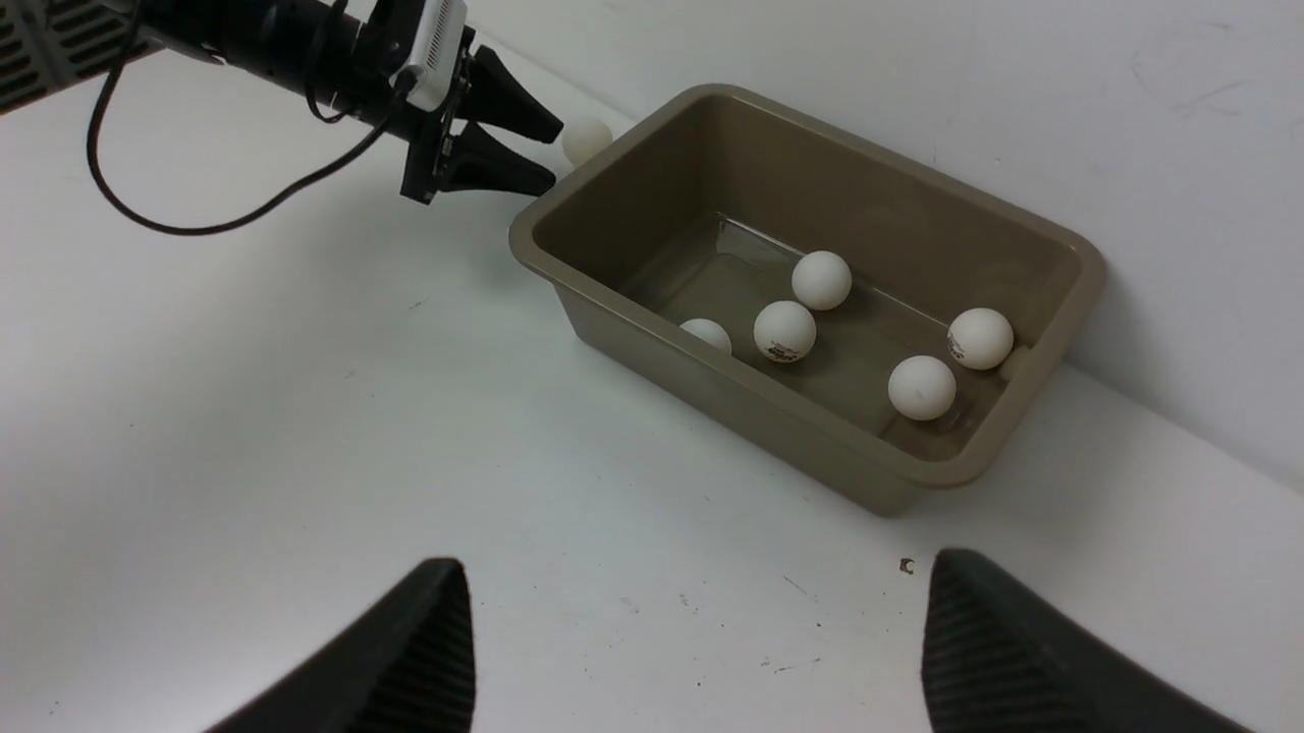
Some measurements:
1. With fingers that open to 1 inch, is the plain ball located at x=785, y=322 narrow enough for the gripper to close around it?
No.
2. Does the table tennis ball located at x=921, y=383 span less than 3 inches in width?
Yes.
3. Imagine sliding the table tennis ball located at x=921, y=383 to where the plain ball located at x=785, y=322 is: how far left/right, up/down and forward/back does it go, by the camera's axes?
Left 3.0 inches / up 1.5 inches / forward 1.3 inches.
